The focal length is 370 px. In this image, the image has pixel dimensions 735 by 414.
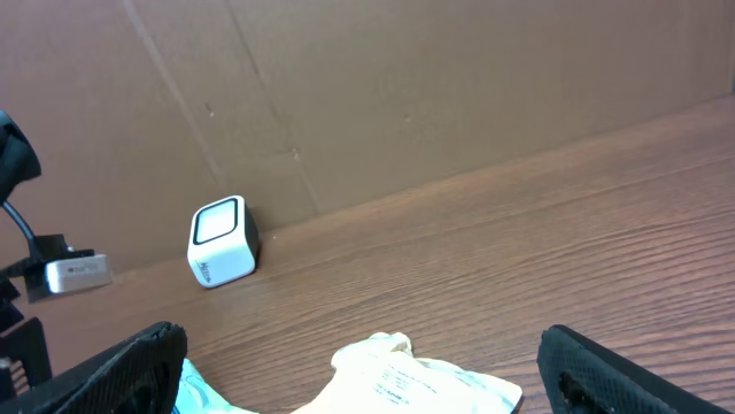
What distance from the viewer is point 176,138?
2.034 ft

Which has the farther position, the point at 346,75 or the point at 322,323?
the point at 346,75

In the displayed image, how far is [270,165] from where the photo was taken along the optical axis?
631mm

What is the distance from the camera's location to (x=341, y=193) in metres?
0.648

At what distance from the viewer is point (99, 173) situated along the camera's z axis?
2.160ft

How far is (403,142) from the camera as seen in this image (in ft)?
1.973

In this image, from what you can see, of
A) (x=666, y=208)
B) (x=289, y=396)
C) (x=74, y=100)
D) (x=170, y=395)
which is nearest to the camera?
(x=170, y=395)

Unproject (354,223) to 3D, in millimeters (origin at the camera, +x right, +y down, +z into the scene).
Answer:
(-16, 29, 588)

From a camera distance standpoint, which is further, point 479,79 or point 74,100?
point 74,100

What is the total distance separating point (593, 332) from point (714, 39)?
1.682ft

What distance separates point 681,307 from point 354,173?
0.454m

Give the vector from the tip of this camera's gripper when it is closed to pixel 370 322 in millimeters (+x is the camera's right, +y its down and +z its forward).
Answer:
(6, 83, 282)

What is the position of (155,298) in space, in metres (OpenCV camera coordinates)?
(-0.330, 0.147, 0.585)

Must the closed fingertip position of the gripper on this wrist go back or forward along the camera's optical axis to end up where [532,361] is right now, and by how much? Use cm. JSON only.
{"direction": "forward", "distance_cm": 18.5}

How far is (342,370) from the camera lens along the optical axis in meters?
0.301

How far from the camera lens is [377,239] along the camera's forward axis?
52.0 centimetres

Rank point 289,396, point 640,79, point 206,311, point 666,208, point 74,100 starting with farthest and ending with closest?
point 74,100, point 640,79, point 206,311, point 666,208, point 289,396

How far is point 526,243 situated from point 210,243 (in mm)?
419

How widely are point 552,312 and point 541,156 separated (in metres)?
0.331

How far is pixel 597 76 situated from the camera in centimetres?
54.4

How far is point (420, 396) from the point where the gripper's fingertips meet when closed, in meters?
0.190

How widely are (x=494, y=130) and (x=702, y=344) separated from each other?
398 millimetres

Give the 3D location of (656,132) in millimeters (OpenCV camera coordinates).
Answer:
(414, -103, 522)

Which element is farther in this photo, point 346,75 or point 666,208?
point 346,75

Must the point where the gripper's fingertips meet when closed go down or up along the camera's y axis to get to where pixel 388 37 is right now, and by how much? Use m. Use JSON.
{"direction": "up", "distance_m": 0.277}

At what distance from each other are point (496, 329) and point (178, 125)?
0.564 meters

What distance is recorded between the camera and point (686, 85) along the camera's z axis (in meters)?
0.544
